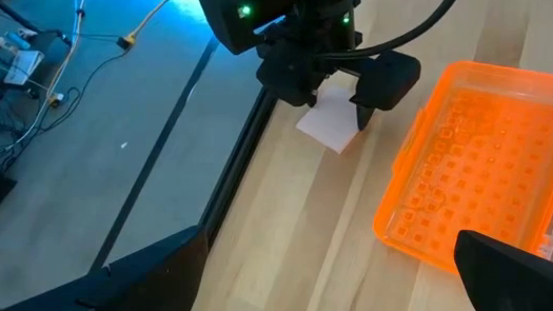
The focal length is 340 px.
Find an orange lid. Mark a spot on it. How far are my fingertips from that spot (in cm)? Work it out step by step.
Where the fingertips would meet: at (332, 246), depth ~ 11.0 cm
Orange lid: at (484, 161), depth ~ 34.5 cm
Ahead = object depth - fingertip depth = 34.5 - 11.0 = 23.5 cm
Right of the fingertips ~ 17.6 cm
Down from the fingertips ~ -4.4 cm
Straight-line distance = sqrt(ahead**2 + right**2 + down**2) = sqrt(23.5**2 + 17.6**2 + (-4.4)**2) = 29.7 cm
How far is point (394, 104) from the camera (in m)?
0.322
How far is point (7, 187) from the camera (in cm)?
185.3
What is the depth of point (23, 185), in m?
1.894
